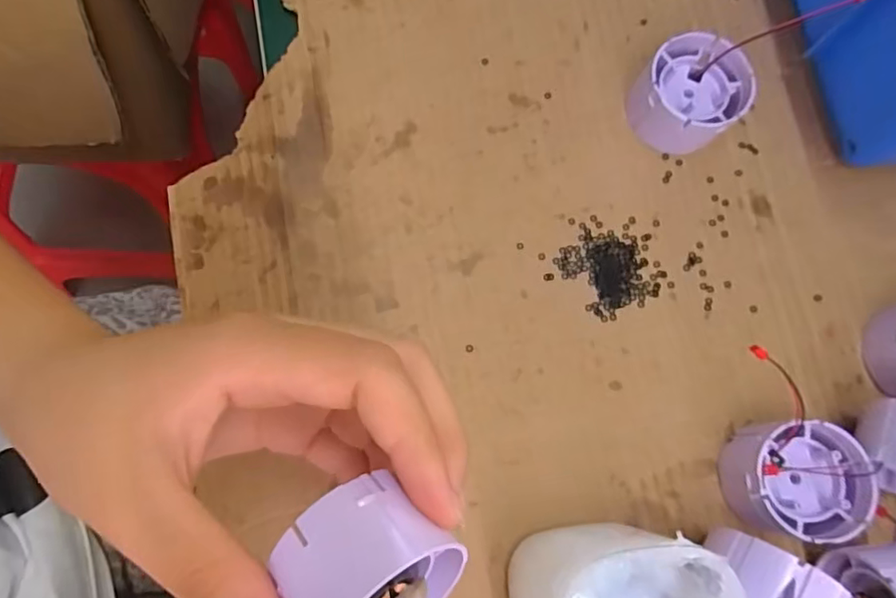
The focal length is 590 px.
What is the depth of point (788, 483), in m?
0.227
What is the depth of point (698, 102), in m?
0.260
